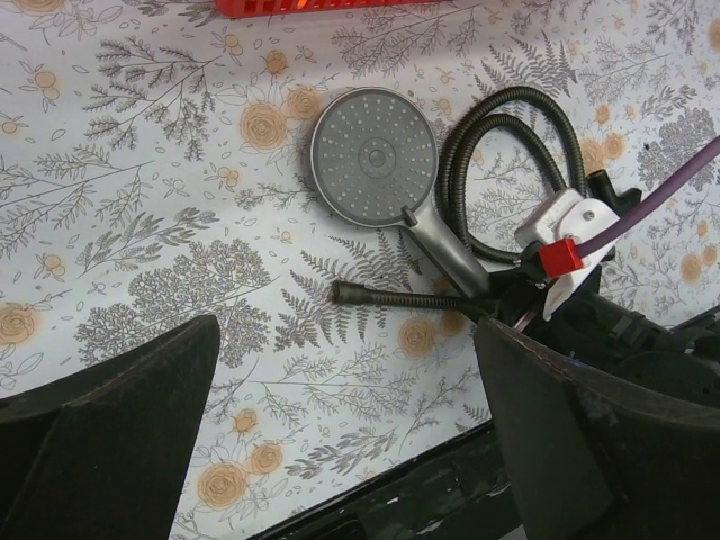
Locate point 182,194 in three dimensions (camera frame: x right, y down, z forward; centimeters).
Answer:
(-13.4, -6.3, 34.9)

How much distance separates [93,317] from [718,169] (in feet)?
2.426

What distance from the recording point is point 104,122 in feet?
1.073

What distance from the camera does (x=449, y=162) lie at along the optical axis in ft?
1.375

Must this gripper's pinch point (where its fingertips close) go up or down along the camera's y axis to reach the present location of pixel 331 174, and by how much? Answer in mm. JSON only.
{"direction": "up", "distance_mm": 100}

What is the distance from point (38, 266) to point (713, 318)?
0.761m

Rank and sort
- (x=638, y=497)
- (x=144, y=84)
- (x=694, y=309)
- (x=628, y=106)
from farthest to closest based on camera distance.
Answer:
(x=694, y=309) → (x=628, y=106) → (x=144, y=84) → (x=638, y=497)

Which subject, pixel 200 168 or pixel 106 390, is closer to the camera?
pixel 106 390

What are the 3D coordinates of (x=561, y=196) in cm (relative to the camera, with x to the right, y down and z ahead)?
(12.4, -4.6, 25.9)

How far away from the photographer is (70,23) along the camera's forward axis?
1.040 ft

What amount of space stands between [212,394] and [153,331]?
7.0cm

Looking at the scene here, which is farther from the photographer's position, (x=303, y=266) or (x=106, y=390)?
(x=303, y=266)

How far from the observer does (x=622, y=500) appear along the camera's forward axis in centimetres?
7.0

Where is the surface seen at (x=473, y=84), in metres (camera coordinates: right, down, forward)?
(0.122, -0.189, 0.439)

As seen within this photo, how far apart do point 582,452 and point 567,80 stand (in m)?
0.509

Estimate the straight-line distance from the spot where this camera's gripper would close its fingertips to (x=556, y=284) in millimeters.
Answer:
181

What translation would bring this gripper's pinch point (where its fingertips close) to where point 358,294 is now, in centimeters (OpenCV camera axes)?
(0.8, 0.0, 23.7)

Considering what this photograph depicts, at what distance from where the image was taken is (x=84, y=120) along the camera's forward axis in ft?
1.059

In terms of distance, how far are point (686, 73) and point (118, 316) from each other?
2.289 ft

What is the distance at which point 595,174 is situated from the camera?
482 mm

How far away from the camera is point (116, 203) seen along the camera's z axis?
1.091 feet

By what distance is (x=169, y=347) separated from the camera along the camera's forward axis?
112mm

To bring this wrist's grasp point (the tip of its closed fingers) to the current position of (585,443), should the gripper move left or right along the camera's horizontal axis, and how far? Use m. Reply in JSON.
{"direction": "right", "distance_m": 0.045}

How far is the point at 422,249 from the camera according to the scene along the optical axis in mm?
400

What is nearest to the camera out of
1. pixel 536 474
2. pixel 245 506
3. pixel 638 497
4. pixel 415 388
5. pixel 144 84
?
pixel 638 497

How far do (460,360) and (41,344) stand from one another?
0.363 metres

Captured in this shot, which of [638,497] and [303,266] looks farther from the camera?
[303,266]
